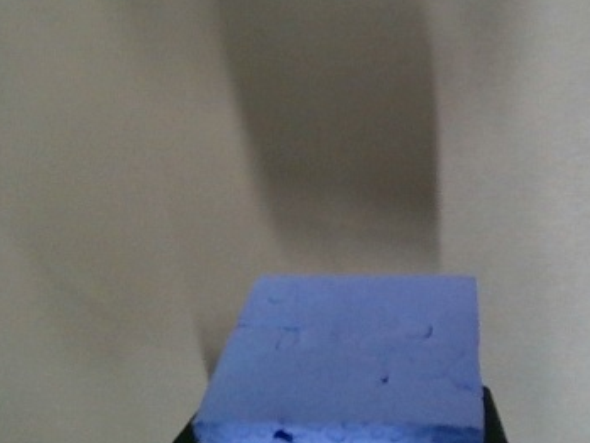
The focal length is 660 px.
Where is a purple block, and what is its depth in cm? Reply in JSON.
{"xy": [344, 360], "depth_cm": 14.1}
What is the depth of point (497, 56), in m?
0.216
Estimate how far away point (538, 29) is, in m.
0.210
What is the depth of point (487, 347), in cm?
25.5
